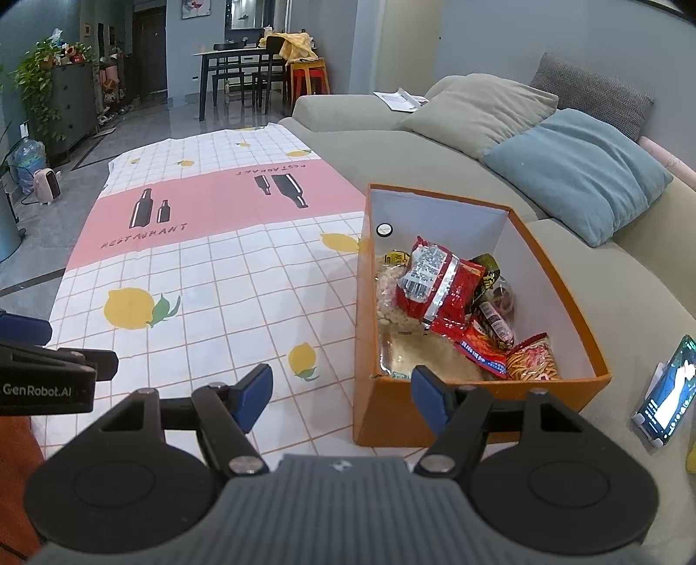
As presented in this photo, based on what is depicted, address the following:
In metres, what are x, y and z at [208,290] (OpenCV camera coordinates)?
(-0.172, -0.005, 0.389)

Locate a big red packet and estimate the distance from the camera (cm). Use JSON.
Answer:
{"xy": [440, 287], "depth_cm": 30.5}

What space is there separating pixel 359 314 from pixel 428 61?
9.334 ft

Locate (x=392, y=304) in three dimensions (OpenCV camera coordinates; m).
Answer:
(0.046, 0.010, 0.318)

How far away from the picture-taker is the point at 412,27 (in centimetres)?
195.5

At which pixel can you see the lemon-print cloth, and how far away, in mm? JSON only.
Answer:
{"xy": [218, 278], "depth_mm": 407}

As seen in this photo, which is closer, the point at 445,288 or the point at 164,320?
the point at 445,288

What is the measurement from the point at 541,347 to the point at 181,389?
36.3 cm

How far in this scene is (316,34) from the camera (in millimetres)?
2434

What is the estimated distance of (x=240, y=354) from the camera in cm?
32.4

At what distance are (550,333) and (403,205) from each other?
0.792ft

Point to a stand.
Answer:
(654, 380)

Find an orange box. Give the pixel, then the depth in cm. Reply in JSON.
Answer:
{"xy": [392, 417], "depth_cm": 22.2}

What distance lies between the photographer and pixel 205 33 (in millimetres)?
3117

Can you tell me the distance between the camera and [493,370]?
0.272 meters

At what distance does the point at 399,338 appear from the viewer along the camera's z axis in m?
0.321

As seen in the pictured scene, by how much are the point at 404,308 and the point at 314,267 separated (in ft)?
0.558

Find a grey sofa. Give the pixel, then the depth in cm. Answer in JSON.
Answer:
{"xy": [435, 165], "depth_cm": 78.3}

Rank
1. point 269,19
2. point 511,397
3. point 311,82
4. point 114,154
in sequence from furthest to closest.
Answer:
point 269,19, point 311,82, point 114,154, point 511,397

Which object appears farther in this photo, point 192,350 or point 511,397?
point 192,350

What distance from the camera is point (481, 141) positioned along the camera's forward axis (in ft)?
2.704

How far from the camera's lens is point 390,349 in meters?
0.314
